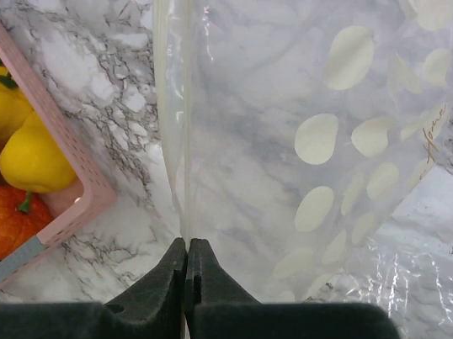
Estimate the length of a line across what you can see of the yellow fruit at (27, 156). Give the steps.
Actual span ≈ 6.2 cm
Edge pixels: (13, 135), (50, 192)
Apparent span = √((50 - 13)² + (192 - 135)²) = 68 px
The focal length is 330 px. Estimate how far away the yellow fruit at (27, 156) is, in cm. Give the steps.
Distance from the camera = focal length × actual span / apparent span = 330 × 6.2 / 68 = 30.1 cm
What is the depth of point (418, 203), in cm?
32.1
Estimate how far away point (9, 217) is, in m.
0.30
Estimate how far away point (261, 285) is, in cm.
33.3
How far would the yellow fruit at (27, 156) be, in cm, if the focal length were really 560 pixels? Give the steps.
Distance from the camera = focal length × actual span / apparent span = 560 × 6.2 / 68 = 51.1 cm
